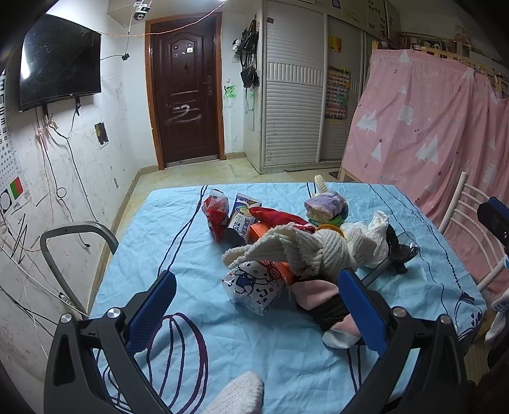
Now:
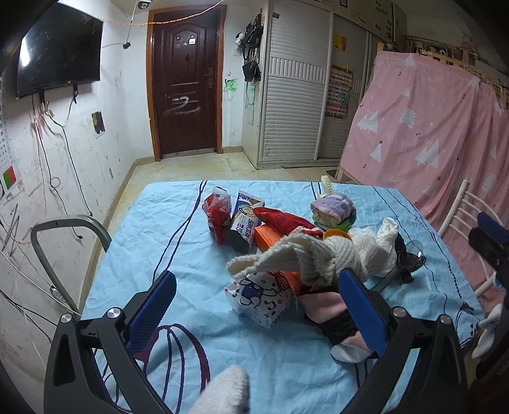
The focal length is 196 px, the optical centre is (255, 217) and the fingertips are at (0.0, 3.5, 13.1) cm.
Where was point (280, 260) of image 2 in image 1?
[269, 250]
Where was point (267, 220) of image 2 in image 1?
[262, 218]
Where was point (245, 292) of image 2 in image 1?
[239, 281]
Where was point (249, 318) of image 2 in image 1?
[244, 306]
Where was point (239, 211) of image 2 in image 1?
[236, 211]
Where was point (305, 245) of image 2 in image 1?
[290, 236]
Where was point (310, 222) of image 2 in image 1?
[304, 219]
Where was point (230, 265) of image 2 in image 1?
[224, 256]
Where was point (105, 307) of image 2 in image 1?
[111, 303]
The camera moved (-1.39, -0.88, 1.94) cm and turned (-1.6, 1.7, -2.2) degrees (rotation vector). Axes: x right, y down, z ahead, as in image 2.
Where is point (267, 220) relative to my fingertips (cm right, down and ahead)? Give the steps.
Match in image 1: (262, 218)
Lens distortion: small
Without the rotation = (262, 218) rotated by (1.6, -1.7, 2.2) degrees = (256, 213)
Disparity in x = 256 − 267 = -11 px
Pixels from centre = 256 − 255 = 1 px
Depth = (focal length × move right − pixels from centre × move ahead) / disparity = (196 × (-1.39) − 1 × 1.94) / (-11) = (-272.44 − 1.94) / (-11) = -274.38 / (-11) = 24.9 cm
Right of the camera = (x − centre x) × depth / focal length = (267 − 255) × 24.9 / 196 = 1.5 cm
Down from the camera = (y − centre y) × depth / focal length = (220 − 217) × 24.9 / 196 = 0.4 cm
From the fingertips = (right, down, depth) − fingertips = (1.5, 0.4, 24.9) − (0.0, 3.5, 13.1) = (1.5, -3.1, 11.8) cm
Would closing now pinch that exact spot? no
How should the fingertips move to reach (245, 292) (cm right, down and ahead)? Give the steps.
Match in image 1: (239, 281)
Lens distortion: small
Without the rotation = (239, 281) rotated by (1.6, -1.7, 2.2) degrees = (231, 274)
Disparity in y = 274 − 292 = -18 px
Pixels from centre = 274 − 217 = 57 px
Depth = (focal length × move down − pixels from centre × move ahead) / disparity = (196 × (-0.88) − 57 × 1.94) / (-18) = (-172.48 − 110.58) / (-18) = -283.06 / (-18) = 15.7 cm
Right of the camera ≈ -0.9 cm
Down from the camera ≈ 6.3 cm
From the fingertips = (right, down, depth) − fingertips = (-0.9, 6.3, 15.7) − (0.0, 3.5, 13.1) = (-0.9, 2.8, 2.6) cm
Would closing now pinch that exact spot? no
